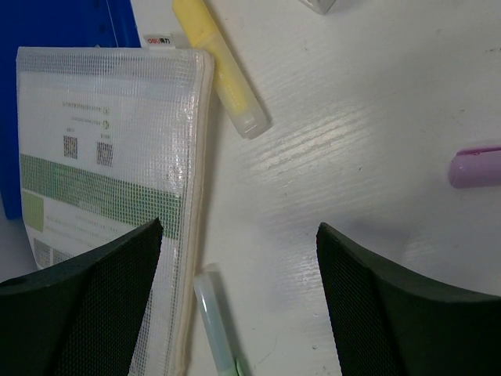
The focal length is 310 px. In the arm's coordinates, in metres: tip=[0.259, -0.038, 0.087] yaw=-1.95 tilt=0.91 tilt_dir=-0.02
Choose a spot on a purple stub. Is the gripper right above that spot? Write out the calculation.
Purple stub: pixel (475, 168)
Where the gripper would land: (287, 209)
Error right in the image: about 0.109 m
Error up in the image: about 0.029 m
Image right, in the arm's axes = (cos(yaw), sin(yaw)) = (cos(-1.95), sin(-1.95)) = (-0.370, -0.929)
Image up, in the arm's axes = (-sin(yaw), cos(yaw)) = (0.929, -0.370)
Move = error right * image right + error up * image up = 0.109 * (-0.370, -0.929) + 0.029 * (0.929, -0.370) = (-0.013, -0.112) m
Target = tip + move = (0.259, -0.038) + (-0.013, -0.112) = (0.246, -0.150) m
Length of the move = sqrt((-0.013)^2 + (-0.112)^2) = 0.113 m
Lined up (within 0.02 m)? 0.113 >= 0.02, so no
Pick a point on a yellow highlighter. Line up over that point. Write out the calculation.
Yellow highlighter: pixel (240, 103)
Where the gripper would land: (287, 209)
Error right in the image: about -0.030 m
Error up in the image: about 0.075 m
Image right, in the arm's axes = (cos(yaw), sin(yaw)) = (cos(-1.95), sin(-1.95)) = (-0.370, -0.929)
Image up, in the arm's axes = (-sin(yaw), cos(yaw)) = (0.929, -0.370)
Move = error right * image right + error up * image up = -0.030 * (-0.370, -0.929) + 0.075 * (0.929, -0.370) = (0.081, 0.000) m
Target = tip + move = (0.259, -0.038) + (0.081, 0.000) = (0.340, -0.038) m
Length of the move = sqrt(0.081^2 + 0.000^2) = 0.081 m
Already lined up (within 0.02 m)? 0.081 >= 0.02, so no
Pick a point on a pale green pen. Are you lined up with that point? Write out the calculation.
Pale green pen: pixel (227, 363)
Where the gripper would land: (287, 209)
Error right in the image: about -0.041 m
Error up in the image: about -0.119 m
Image right, in the arm's axes = (cos(yaw), sin(yaw)) = (cos(-1.95), sin(-1.95)) = (-0.370, -0.929)
Image up, in the arm's axes = (-sin(yaw), cos(yaw)) = (0.929, -0.370)
Move = error right * image right + error up * image up = -0.041 * (-0.370, -0.929) + (-0.119) * (0.929, -0.370) = (-0.095, 0.082) m
Target = tip + move = (0.259, -0.038) + (-0.095, 0.082) = (0.164, 0.044) m
Length of the move = sqrt((-0.095)^2 + 0.082^2) = 0.125 m
Lined up (within 0.02 m)? 0.125 >= 0.02, so no
